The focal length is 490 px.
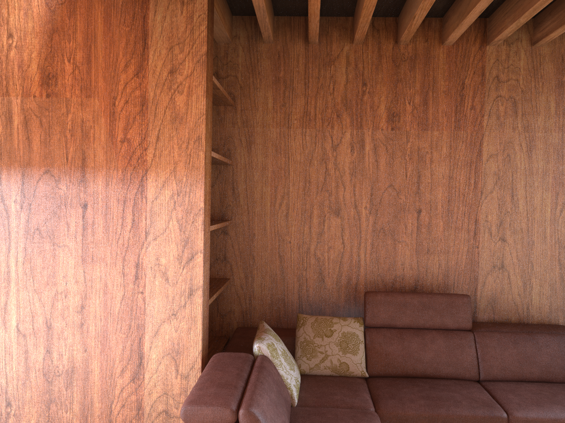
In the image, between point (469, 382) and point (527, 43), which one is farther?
point (527, 43)

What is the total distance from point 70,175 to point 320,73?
1622 mm

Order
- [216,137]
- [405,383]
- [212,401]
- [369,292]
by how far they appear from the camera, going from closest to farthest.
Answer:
[212,401] → [405,383] → [369,292] → [216,137]

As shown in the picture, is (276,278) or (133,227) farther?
(276,278)

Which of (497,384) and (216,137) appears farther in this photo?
(216,137)

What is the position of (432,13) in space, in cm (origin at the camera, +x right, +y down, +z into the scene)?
(87, -123, 300)

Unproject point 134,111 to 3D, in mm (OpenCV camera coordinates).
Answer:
(-736, -487, 2312)

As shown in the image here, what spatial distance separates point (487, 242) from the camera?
3.10 metres

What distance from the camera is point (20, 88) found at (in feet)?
7.64

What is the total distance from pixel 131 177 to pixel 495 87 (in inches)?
88.9

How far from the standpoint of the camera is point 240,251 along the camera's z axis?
3.16 meters

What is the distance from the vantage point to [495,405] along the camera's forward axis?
95.6 inches

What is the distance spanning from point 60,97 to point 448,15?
2219 mm

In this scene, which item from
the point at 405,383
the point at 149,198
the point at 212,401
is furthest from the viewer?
the point at 405,383

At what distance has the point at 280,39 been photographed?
122 inches

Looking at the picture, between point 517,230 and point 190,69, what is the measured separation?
7.24ft

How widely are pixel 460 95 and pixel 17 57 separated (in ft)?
8.15

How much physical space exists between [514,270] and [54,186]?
270 centimetres

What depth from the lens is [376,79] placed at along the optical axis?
3.09m

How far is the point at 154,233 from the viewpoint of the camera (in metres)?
2.33

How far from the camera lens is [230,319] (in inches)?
125

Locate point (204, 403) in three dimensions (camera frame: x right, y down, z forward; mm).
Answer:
(-311, 691, 1779)

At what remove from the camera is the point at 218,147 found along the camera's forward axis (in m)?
3.15
